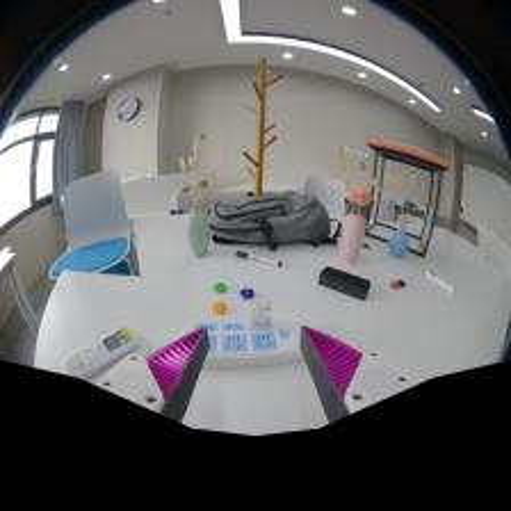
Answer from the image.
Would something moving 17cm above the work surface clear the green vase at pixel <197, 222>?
Yep
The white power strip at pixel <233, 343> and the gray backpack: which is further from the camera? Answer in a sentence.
Between the gray backpack and the white power strip at pixel <233, 343>, the one that lies farther from the camera is the gray backpack.
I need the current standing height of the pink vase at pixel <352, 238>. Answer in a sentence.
The pink vase at pixel <352, 238> rises 15.3cm from the work surface.
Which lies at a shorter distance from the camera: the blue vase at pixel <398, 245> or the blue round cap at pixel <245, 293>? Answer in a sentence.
Between the blue vase at pixel <398, 245> and the blue round cap at pixel <245, 293>, the one closer to the camera is the blue round cap.
